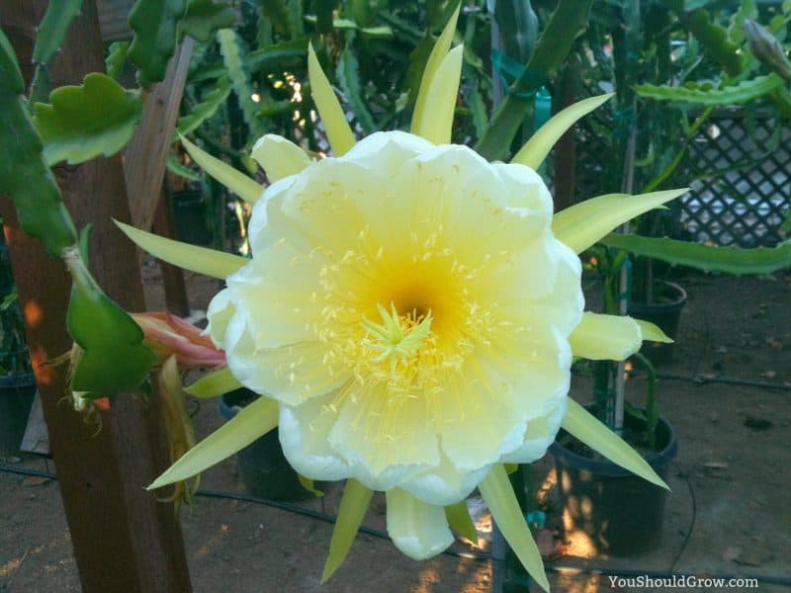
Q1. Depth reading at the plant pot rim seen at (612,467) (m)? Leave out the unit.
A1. 2.69

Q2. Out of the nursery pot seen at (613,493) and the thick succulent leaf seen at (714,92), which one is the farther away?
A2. nursery pot

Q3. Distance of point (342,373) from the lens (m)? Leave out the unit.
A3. 1.40

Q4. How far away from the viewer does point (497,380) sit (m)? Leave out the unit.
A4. 1.39

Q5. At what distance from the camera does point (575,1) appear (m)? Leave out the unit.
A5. 1.39

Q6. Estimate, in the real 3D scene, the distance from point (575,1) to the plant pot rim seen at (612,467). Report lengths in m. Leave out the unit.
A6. 1.53

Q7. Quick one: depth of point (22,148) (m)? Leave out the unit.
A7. 1.38

